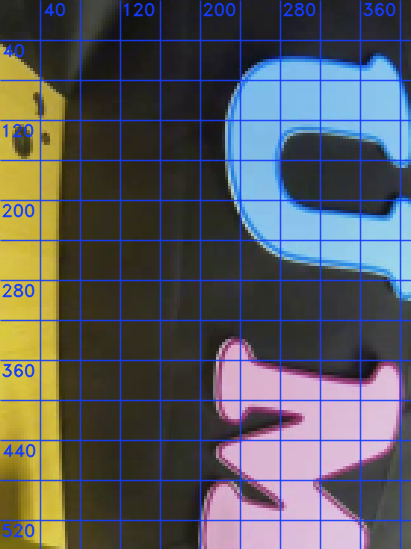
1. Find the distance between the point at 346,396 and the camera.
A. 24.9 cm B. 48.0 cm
B
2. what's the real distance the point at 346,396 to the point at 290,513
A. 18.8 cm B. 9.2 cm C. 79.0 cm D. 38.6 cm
A
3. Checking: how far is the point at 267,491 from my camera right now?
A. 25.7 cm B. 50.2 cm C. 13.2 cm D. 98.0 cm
B
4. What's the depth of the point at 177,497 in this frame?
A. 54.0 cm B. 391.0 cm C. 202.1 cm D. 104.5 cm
A
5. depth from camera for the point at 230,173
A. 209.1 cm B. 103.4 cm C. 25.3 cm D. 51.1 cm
D
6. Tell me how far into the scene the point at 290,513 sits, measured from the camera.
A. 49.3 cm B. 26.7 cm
A
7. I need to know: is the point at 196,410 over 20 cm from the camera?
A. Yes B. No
A
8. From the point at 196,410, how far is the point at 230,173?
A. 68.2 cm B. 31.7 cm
B
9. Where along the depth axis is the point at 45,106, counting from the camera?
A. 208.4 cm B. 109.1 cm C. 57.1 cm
C
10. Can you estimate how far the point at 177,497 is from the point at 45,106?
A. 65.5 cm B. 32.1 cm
A
